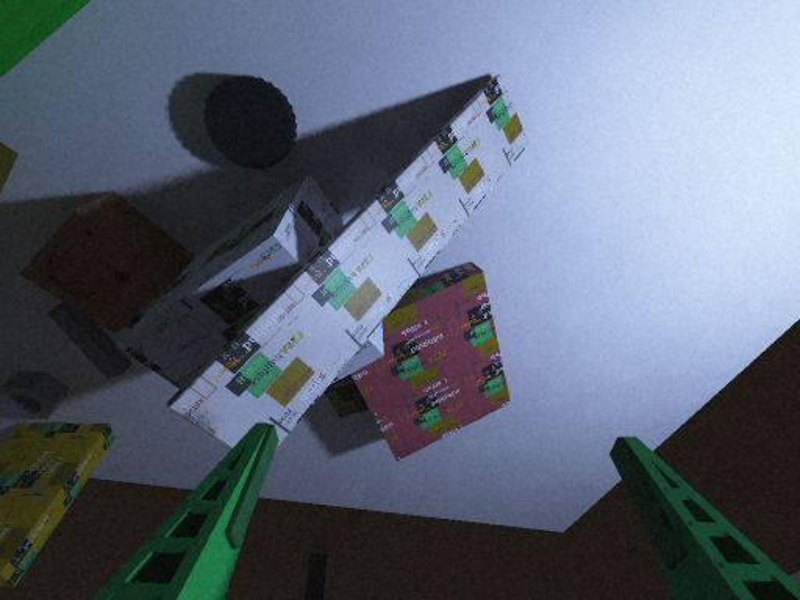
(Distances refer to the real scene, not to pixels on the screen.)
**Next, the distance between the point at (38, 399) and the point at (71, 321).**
around 3.7 inches

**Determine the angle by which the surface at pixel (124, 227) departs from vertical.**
around 0°

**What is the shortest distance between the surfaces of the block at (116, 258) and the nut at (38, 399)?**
around 4.8 inches

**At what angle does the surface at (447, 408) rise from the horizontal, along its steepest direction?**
around 15°

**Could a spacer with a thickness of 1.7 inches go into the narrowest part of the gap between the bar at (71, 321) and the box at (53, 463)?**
yes

